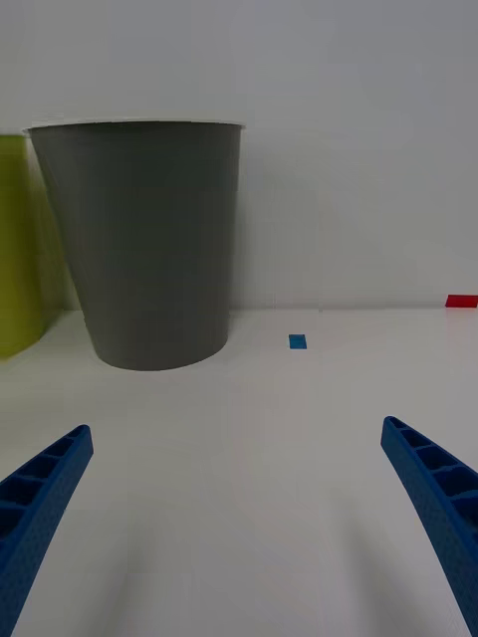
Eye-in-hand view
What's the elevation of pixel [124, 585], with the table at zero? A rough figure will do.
Its height is 0 cm.
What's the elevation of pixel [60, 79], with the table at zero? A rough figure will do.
It's 29 cm up.
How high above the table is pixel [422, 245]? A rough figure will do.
It's 9 cm up.
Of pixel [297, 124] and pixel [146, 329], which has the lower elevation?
It's pixel [146, 329].
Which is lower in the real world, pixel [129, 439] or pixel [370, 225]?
Pixel [129, 439] is lower.
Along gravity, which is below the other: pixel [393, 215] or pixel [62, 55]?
Pixel [393, 215] is lower.
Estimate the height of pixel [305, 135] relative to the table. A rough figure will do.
Its height is 22 cm.
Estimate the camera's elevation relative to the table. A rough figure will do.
It's 20 cm up.
